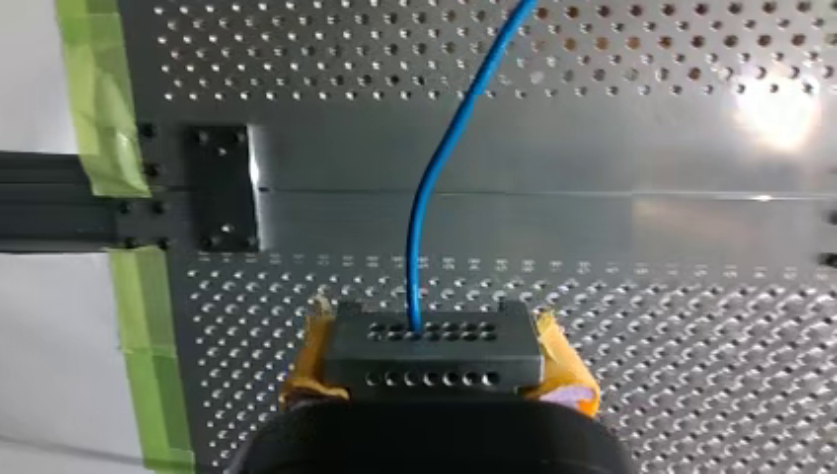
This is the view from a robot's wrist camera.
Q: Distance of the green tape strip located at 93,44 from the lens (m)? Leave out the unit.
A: 0.442
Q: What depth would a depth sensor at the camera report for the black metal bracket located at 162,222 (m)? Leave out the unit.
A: 0.477
